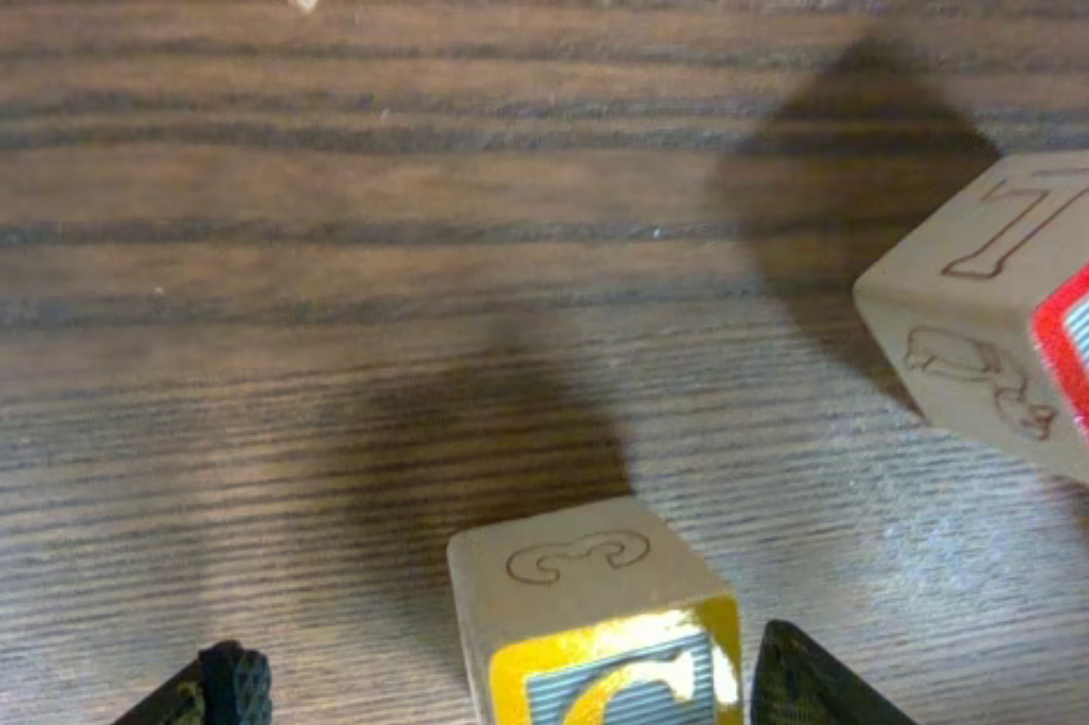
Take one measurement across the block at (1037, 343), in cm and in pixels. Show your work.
Physical span: about 4.2 cm
Opposite edges: (1037, 155), (1037, 463)
Apparent span = 463 - 155 = 308 px
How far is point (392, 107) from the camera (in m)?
0.092
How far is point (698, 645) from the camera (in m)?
0.085
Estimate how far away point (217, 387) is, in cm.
9.7
